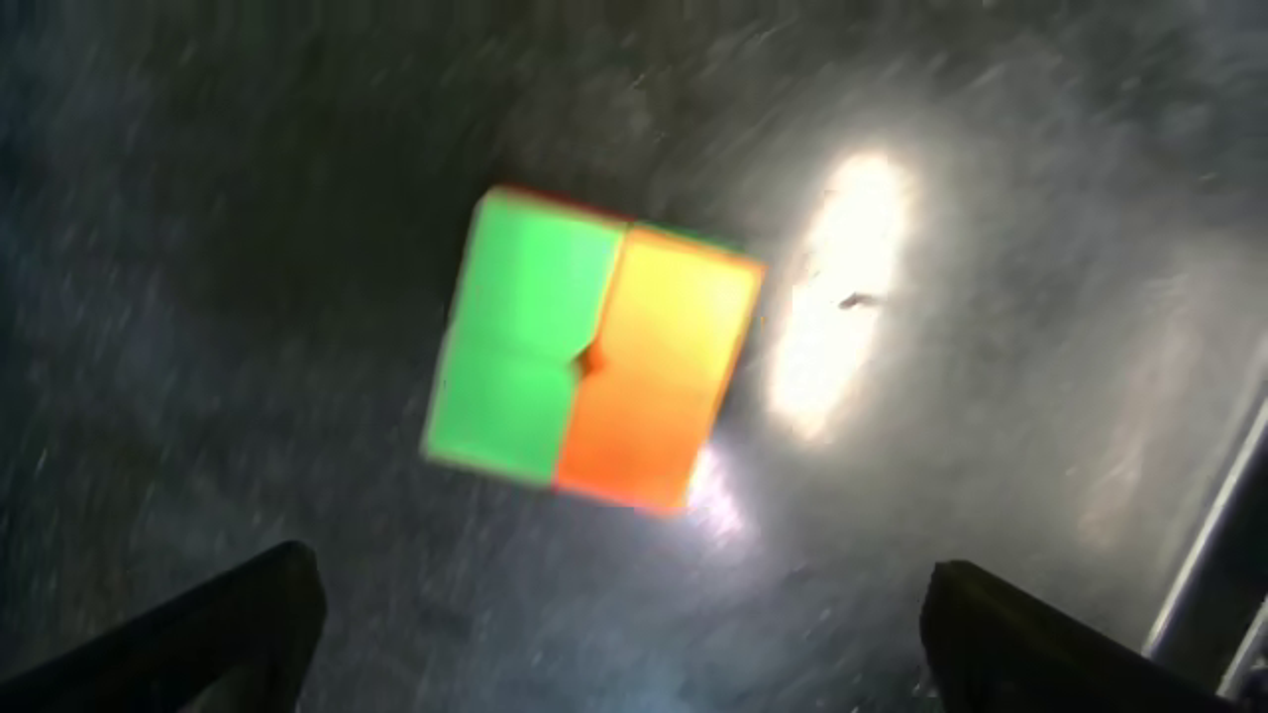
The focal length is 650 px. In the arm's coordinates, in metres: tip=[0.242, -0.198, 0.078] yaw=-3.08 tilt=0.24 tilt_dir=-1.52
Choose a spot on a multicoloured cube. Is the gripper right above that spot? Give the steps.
Multicoloured cube: at (591, 371)
Spot straight below the gripper: (633, 465)
Offset right in the image ≈ -0.009 m
Offset up in the image ≈ 0.021 m
Image right, in the arm's axes = (cos(yaw), sin(yaw)) = (cos(-3.08), sin(-3.08)) = (-0.998, -0.062)
Image up, in the arm's axes = (-sin(yaw), cos(yaw)) = (0.062, -0.998)
Move = offset right × image right + offset up × image up = -0.009 × (-0.998, -0.062) + 0.021 × (0.062, -0.998) = (0.010, -0.020) m
New position = tip + move = (0.242, -0.198) + (0.010, -0.020) = (0.252, -0.218) m
Length of the move = √(0.010² + (-0.020)²) = 0.022 m
Lined up (within 0.02 m)? 0.022 ≥ 0.02, so no
